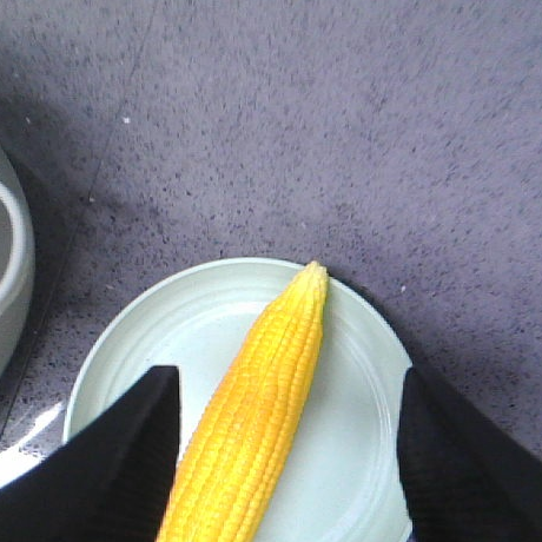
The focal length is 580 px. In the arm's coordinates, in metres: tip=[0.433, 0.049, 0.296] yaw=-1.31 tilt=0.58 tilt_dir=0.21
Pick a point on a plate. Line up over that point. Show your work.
Plate: pixel (337, 510)
Spot straight below the gripper: (272, 394)
Offset right in the image ≈ 0.039 m
Offset up in the image ≈ -0.063 m
Image right, in the arm's axes = (cos(yaw), sin(yaw)) = (cos(-1.31), sin(-1.31)) = (0.258, -0.966)
Image up, in the arm's axes = (-sin(yaw), cos(yaw)) = (0.966, 0.258)
Move = offset right × image right + offset up × image up = 0.039 × (0.258, -0.966) + (-0.063) × (0.966, 0.258) = (-0.051, -0.054) m
New position = tip + move = (0.433, 0.049) + (-0.051, -0.054) = (0.382, -0.005) m
Distance to move = √((-0.051)² + (-0.054)²) = 0.074 m
Lined up before moving (within 0.02 m)? 0.074 ≥ 0.02, so no
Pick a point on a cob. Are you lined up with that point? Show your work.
Cob: pixel (230, 467)
Spot straight below the gripper: (272, 394)
Offset right in the image ≈ -0.020 m
Offset up in the image ≈ -0.036 m
Image right, in the arm's axes = (cos(yaw), sin(yaw)) = (cos(-1.31), sin(-1.31)) = (0.258, -0.966)
Image up, in the arm's axes = (-sin(yaw), cos(yaw)) = (0.966, 0.258)
Move = offset right × image right + offset up × image up = -0.020 × (0.258, -0.966) + (-0.036) × (0.966, 0.258) = (-0.040, 0.010) m
New position = tip + move = (0.433, 0.049) + (-0.040, 0.010) = (0.393, 0.059) m
Distance to move = √((-0.040)² + 0.010²) = 0.041 m
Lined up (within 0.02 m)? 0.041 ≥ 0.02, so no
